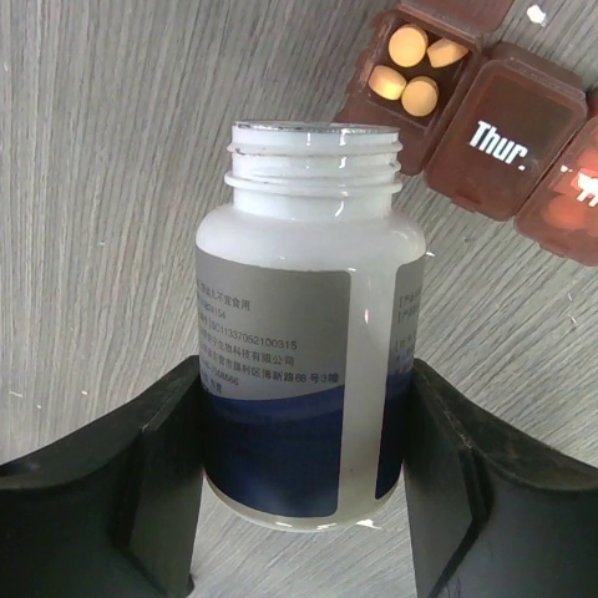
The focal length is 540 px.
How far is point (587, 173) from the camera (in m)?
0.136
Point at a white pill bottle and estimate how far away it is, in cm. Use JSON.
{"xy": [309, 249], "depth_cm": 9.8}
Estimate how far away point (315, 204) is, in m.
0.100
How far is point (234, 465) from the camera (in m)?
0.115
